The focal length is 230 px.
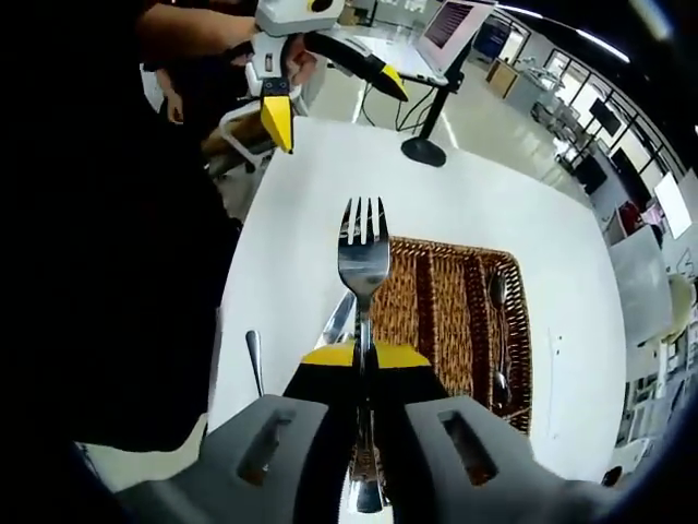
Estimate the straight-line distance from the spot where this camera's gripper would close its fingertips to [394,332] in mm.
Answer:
165

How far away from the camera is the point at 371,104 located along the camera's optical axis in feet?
6.661

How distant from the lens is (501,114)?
289.5 cm

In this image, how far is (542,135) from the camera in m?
3.099

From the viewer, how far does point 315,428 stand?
0.047m

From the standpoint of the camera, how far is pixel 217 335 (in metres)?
0.237

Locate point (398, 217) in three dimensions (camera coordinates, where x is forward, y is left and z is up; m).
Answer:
(0.376, -0.061, 0.042)

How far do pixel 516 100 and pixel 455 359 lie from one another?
16.715 feet

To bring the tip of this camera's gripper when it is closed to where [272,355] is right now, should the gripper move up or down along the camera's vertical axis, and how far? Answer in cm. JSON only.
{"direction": "down", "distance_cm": 8.3}

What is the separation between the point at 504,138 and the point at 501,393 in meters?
3.207

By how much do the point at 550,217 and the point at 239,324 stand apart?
0.748m

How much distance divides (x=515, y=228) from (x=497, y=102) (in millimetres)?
4456

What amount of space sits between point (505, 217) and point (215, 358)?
0.580 m

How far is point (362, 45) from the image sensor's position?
0.191m

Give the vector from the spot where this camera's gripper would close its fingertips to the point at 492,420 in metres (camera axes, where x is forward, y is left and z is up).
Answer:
(-0.084, -0.027, 0.004)

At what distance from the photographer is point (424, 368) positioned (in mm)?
81

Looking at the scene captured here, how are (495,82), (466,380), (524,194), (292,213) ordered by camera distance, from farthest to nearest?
(495,82) > (524,194) > (292,213) > (466,380)

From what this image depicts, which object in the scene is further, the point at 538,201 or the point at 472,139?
the point at 472,139

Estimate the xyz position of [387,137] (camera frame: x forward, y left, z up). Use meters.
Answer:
(0.480, -0.059, 0.239)

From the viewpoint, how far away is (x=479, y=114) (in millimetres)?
2608

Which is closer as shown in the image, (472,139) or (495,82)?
(472,139)

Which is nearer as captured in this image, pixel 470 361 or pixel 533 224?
pixel 470 361

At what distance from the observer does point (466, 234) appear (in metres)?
0.389

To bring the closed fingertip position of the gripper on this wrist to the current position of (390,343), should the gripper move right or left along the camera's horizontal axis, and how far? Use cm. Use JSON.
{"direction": "right", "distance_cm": 2.6}

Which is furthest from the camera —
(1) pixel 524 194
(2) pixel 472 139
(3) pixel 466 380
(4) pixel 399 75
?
(2) pixel 472 139

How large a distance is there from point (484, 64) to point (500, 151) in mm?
3968

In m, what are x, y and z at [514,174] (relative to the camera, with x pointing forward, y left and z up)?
(0.529, -0.432, 0.195)
